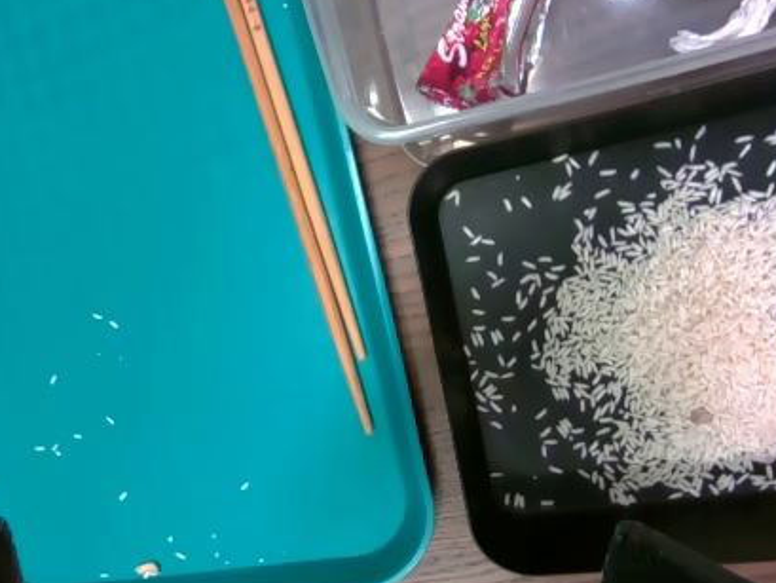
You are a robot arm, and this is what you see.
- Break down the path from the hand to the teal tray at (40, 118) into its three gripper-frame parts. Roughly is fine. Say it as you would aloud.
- Left by fifteen centimetres, up by four centimetres, forward by twenty-eight centimetres.
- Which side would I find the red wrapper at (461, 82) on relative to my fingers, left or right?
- Right.
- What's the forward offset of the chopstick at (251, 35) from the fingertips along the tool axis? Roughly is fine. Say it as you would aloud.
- Twenty-six centimetres.
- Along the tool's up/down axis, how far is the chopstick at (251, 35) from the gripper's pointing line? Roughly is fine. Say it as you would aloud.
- Up by eight centimetres.
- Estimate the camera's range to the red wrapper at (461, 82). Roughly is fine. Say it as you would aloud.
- Twenty-six centimetres.
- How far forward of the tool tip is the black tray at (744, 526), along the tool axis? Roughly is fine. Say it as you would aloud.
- Fourteen centimetres.
